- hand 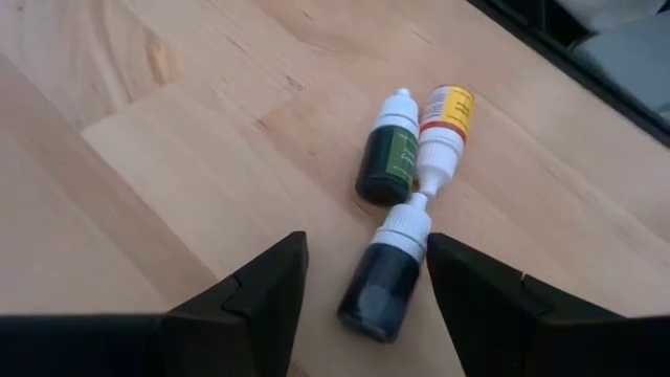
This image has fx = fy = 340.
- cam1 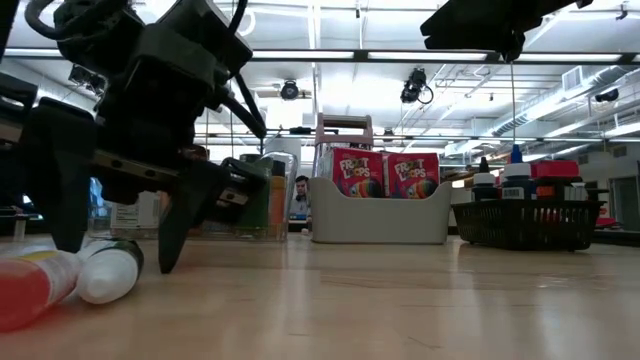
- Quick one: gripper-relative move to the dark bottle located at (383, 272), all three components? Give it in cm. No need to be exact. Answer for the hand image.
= 0 right, 0 down, 1 back
